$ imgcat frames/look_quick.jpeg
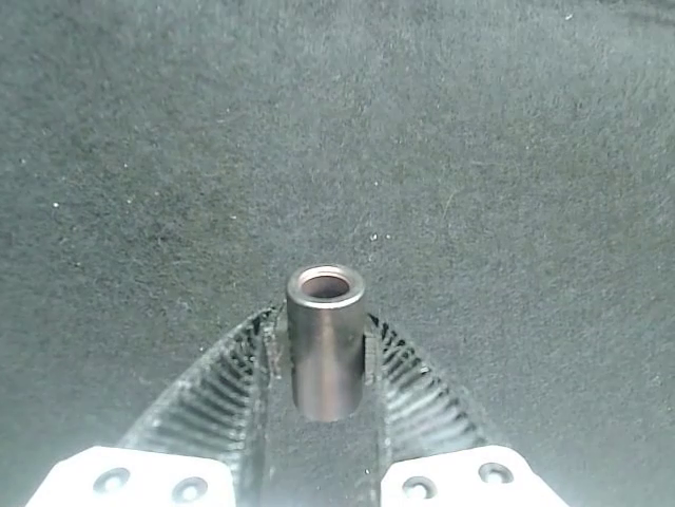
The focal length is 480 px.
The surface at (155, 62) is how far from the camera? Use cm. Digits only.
15.9

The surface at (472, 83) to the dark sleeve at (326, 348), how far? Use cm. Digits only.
12.7

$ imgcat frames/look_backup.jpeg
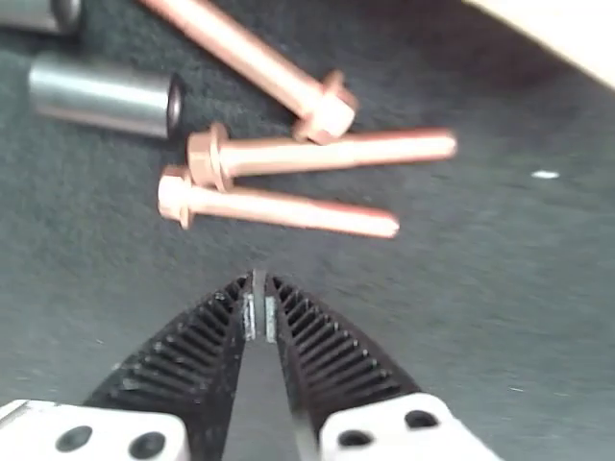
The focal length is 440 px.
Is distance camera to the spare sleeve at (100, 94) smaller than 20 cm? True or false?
true

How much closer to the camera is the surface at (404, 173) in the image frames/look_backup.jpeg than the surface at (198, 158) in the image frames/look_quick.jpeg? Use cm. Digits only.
2.8

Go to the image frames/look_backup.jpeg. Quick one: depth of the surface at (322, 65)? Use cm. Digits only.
11.9

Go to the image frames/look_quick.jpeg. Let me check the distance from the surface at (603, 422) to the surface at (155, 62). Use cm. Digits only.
22.6

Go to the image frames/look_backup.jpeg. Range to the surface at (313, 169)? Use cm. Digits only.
13.6

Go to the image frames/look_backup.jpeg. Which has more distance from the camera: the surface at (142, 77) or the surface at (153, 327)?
surface at (153, 327)

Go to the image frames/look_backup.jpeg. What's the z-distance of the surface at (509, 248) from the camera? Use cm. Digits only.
14.7

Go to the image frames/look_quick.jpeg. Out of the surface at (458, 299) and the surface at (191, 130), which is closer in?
surface at (191, 130)

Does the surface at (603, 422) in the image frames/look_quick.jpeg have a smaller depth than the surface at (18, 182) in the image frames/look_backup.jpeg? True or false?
false

